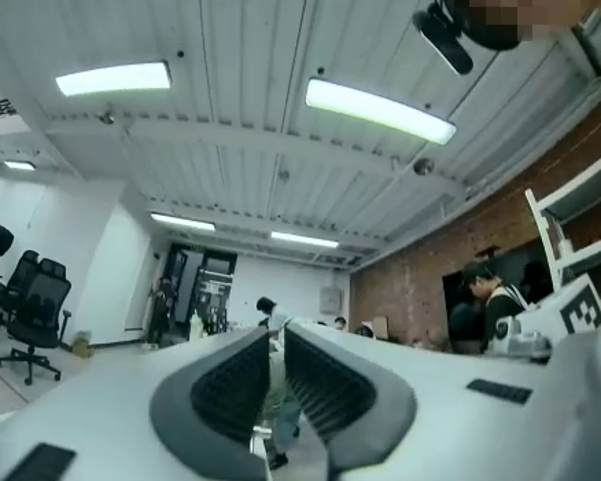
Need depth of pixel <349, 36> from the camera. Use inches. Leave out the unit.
45.0
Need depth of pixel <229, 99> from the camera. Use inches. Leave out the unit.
67.1
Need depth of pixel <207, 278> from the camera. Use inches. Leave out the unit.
181.6
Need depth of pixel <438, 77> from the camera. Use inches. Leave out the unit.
53.2
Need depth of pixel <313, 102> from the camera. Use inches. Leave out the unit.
53.0
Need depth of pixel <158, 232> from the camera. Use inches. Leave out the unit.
167.2
